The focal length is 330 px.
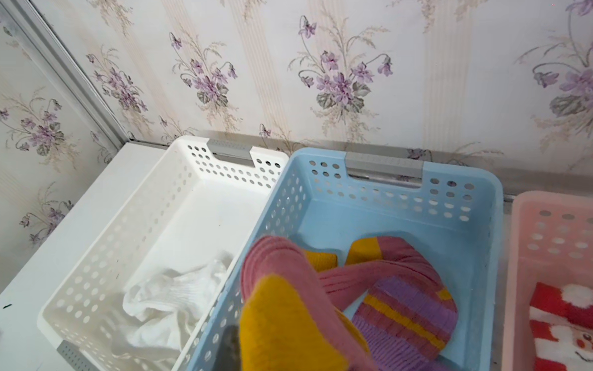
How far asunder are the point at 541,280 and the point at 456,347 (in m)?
0.099

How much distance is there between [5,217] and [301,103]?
58.0 centimetres

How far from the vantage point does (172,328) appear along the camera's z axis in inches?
14.18

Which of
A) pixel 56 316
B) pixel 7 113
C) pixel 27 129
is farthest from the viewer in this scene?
pixel 27 129

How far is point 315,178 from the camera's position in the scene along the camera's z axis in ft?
1.453

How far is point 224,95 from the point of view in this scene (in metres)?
0.508

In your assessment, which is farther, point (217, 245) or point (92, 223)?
point (92, 223)

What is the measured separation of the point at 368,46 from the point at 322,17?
0.059m

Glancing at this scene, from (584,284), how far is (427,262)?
12.6cm

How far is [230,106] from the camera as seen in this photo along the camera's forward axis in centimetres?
51.6

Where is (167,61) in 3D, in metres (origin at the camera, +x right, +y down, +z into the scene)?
(-0.208, -0.185, 0.497)

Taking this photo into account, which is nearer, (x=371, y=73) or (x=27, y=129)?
(x=371, y=73)

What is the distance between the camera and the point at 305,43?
1.297ft

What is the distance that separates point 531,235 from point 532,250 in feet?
0.062

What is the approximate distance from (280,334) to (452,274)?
0.340 meters

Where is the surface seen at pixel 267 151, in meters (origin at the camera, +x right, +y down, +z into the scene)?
(-0.040, -0.042, 0.438)

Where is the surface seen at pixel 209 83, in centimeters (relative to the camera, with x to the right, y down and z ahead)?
(-13.8, -15.0, 50.0)

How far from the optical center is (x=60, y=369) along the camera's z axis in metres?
0.409

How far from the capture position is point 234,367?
0.079 meters

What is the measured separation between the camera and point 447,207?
0.392 m

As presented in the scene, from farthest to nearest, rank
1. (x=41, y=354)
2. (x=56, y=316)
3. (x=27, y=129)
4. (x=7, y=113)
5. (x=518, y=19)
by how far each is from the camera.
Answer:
(x=27, y=129) > (x=7, y=113) > (x=41, y=354) > (x=56, y=316) > (x=518, y=19)

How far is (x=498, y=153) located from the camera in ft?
1.364

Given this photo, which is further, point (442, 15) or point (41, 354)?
point (41, 354)
